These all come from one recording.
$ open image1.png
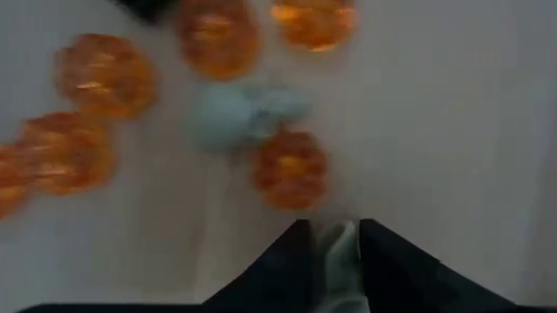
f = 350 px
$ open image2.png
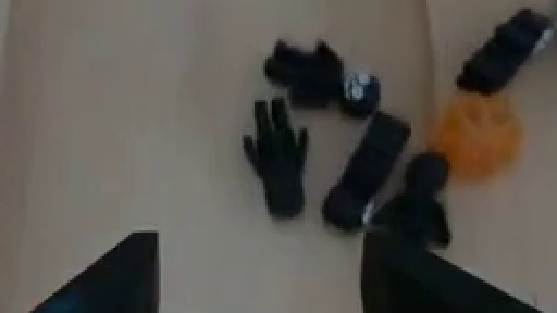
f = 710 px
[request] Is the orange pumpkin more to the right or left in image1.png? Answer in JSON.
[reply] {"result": "left"}
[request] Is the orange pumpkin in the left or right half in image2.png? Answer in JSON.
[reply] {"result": "right"}
